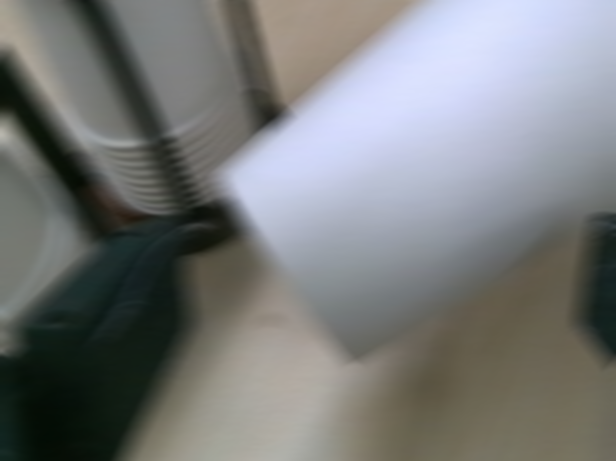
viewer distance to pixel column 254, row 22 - 34.3 centimeters
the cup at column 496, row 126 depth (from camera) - 10.4 centimeters
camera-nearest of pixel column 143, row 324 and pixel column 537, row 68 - Pixel column 143, row 324
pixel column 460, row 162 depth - 10.6 centimeters
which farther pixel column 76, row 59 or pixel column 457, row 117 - Pixel column 76, row 59
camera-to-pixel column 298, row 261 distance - 11.1 centimeters
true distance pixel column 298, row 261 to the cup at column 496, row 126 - 5.0 centimeters
